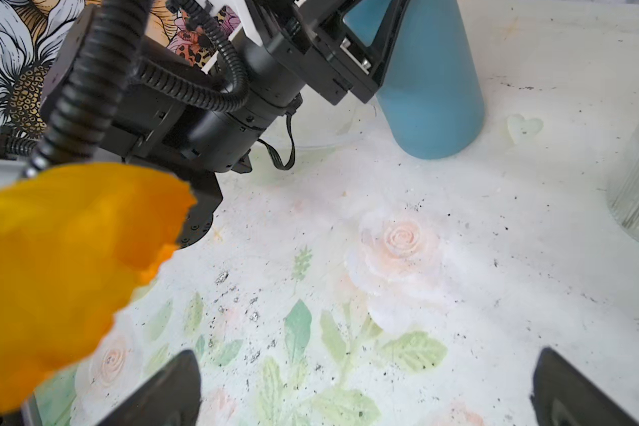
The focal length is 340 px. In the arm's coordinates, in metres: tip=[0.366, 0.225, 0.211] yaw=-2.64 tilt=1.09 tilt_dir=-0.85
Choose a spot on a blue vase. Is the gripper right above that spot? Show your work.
Blue vase: pixel (430, 95)
Spot straight below the gripper: (467, 394)
Offset right in the image: about 0.016 m (measured in the arm's xy plane; from this camera angle, the point appears left of the landing spot)
Offset up in the image: about 0.203 m
Image right, in the arm's axes = (cos(yaw), sin(yaw)) = (cos(-2.64), sin(-2.64)) = (-0.877, -0.481)
Image up, in the arm's axes = (-sin(yaw), cos(yaw)) = (0.481, -0.877)
Move = offset right * image right + offset up * image up = 0.016 * (-0.877, -0.481) + 0.203 * (0.481, -0.877) = (0.084, -0.186) m
Goal = tip + move = (0.366, 0.225) + (0.084, -0.186) = (0.450, 0.039) m
Distance to move = sqrt(0.084^2 + (-0.186)^2) = 0.204 m
Lined up (within 0.02 m)? 0.204 >= 0.02, so no
